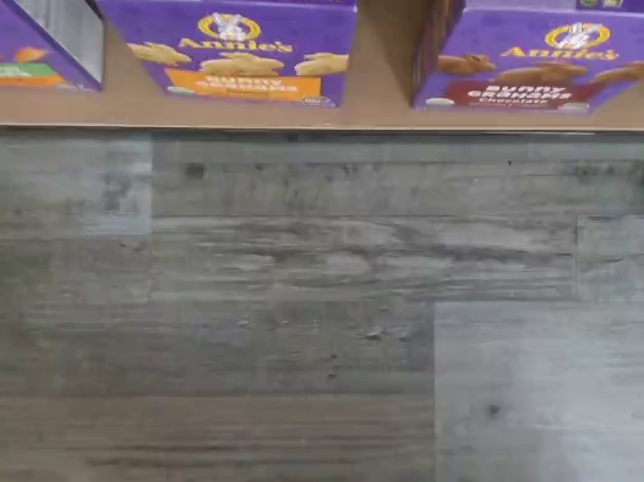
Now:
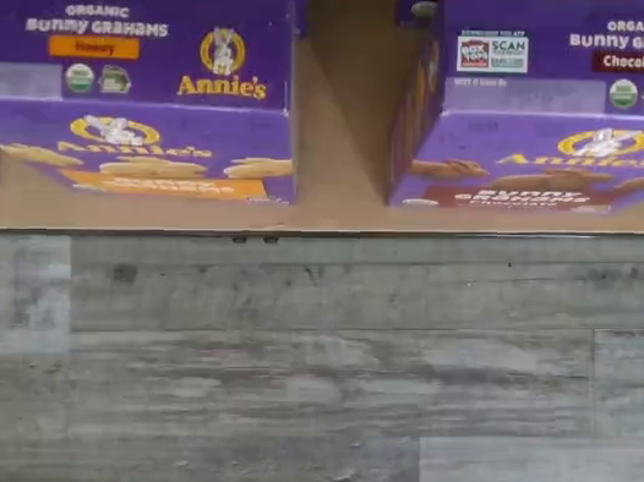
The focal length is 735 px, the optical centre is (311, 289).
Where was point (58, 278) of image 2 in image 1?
[141, 174]
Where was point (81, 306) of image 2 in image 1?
[160, 197]
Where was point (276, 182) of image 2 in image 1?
[330, 81]
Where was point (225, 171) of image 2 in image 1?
[296, 68]
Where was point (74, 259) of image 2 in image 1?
[154, 159]
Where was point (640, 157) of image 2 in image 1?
[604, 49]
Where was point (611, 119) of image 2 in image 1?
[581, 14]
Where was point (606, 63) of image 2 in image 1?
out of view
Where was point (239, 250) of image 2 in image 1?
[289, 150]
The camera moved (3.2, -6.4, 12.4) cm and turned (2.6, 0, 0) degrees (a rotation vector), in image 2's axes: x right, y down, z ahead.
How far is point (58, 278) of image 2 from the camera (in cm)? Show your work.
In image 1: (141, 174)
Lens distortion: small
Without the rotation = (141, 174) rotated by (-2.6, 0, 0) degrees = (142, 208)
Shift in x = 142 - 58 = 84 px
Pixels from centre = 142 - 311 = -169 px
Depth = (focal length × move right - pixels from centre × move ahead) / shift = (735 × 3.2 - (-169) × 12.4) / 84 = (2352 - (-2095.6)) / 84 = 4447.6 / 84 = 52.9 cm
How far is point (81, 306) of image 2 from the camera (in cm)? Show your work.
In image 1: (160, 197)
Lens distortion: small
Without the rotation = (160, 197) rotated by (-2.6, 0, 0) degrees = (161, 231)
Shift in x = 161 - 81 = 80 px
Pixels from centre = 161 - 311 = -150 px
Depth = (focal length × move right - pixels from centre × move ahead) / shift = (735 × 3.2 - (-150) × 12.4) / 80 = (2352 - (-1860)) / 80 = 4212 / 80 = 52.6 cm
